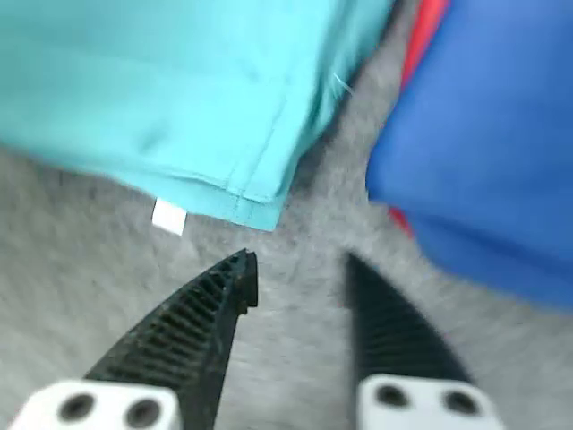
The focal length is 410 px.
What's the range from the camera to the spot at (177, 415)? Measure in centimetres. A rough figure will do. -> 7 cm
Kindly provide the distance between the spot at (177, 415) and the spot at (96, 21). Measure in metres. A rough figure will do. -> 0.16 m
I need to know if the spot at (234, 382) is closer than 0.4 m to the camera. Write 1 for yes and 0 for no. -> 1
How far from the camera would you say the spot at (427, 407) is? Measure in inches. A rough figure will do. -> 3 in
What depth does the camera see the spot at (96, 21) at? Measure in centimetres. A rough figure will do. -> 17 cm
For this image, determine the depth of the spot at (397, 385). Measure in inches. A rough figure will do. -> 3 in
